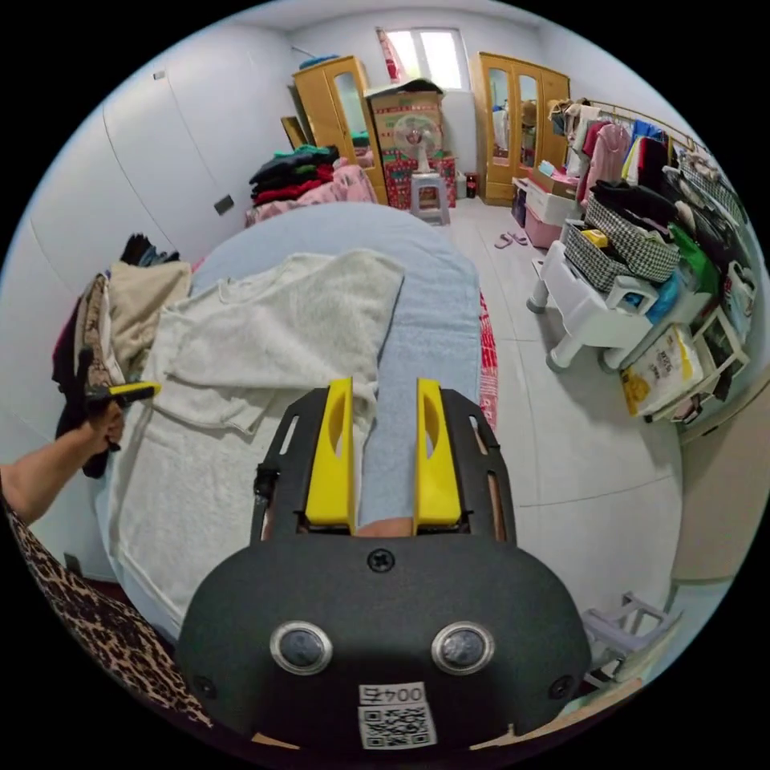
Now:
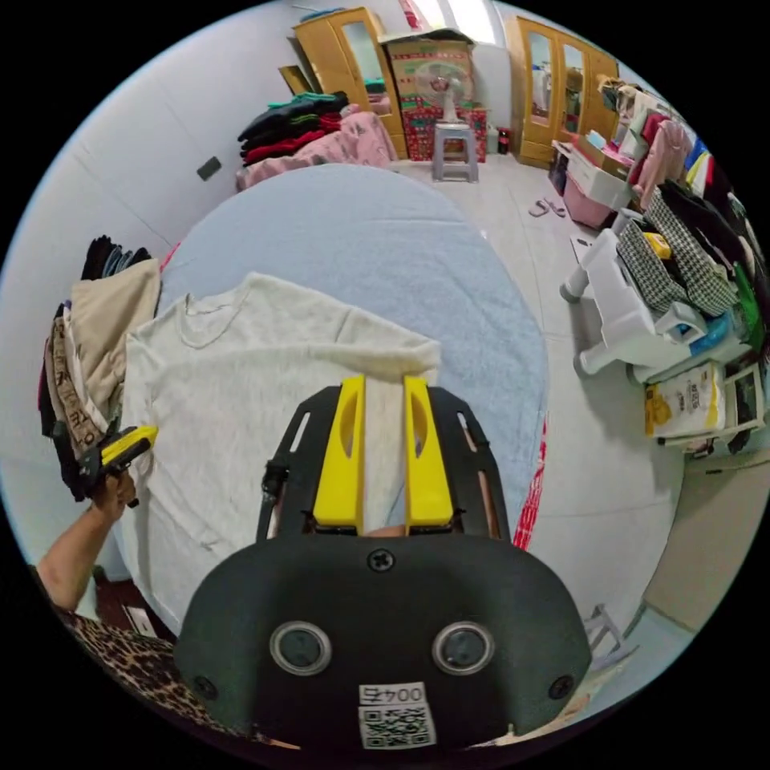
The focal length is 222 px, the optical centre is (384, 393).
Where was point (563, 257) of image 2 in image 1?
[527, 278]
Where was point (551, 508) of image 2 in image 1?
[551, 494]
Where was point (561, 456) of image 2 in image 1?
[551, 443]
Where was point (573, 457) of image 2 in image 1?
[562, 443]
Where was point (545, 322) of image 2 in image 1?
[516, 332]
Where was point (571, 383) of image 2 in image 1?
[547, 378]
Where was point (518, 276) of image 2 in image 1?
[489, 298]
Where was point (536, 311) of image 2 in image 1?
[507, 324]
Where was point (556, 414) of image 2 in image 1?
[538, 406]
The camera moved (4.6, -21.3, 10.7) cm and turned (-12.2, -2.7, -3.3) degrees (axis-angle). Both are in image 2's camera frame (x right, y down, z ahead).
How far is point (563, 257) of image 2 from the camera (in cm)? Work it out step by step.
In image 1: (527, 278)
Lens distortion: too large to triangulate
Depth ≈ 110.8 cm
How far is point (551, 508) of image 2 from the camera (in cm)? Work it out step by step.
In image 1: (551, 494)
Lens distortion: too large to triangulate
Depth ≈ 87.7 cm
